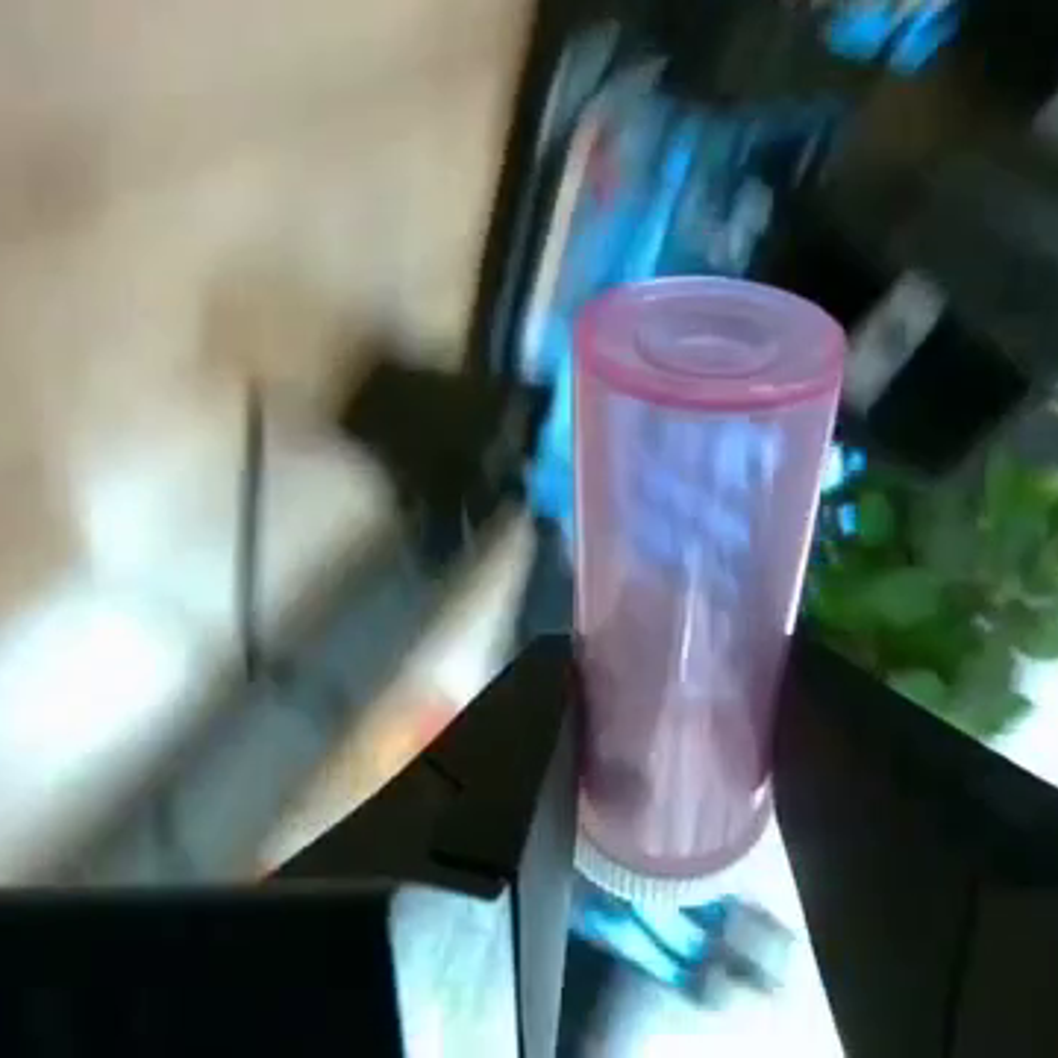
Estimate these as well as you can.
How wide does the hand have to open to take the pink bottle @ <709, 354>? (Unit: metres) Around 0.021 m, I'd say.
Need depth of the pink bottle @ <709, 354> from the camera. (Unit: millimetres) Looks like 83 mm.
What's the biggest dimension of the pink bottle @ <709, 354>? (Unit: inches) Estimated 2.6 in.
